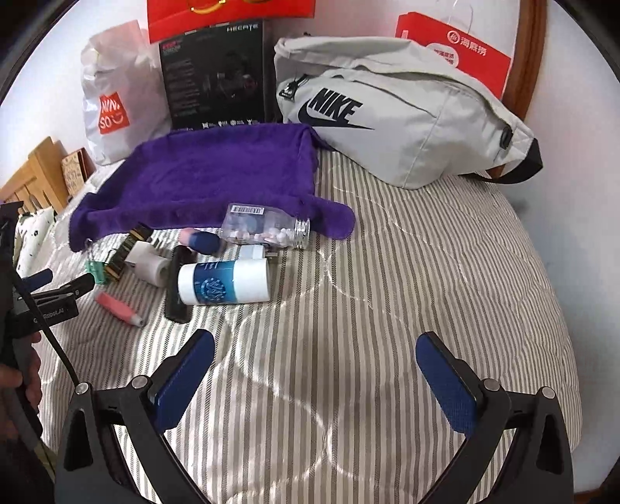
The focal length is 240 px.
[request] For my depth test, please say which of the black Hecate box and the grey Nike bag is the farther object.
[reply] black Hecate box
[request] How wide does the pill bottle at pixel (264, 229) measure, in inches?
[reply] 1.4
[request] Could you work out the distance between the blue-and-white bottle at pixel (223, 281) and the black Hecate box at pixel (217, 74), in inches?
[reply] 15.6
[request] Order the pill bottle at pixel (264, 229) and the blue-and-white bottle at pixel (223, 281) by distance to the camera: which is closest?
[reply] blue-and-white bottle
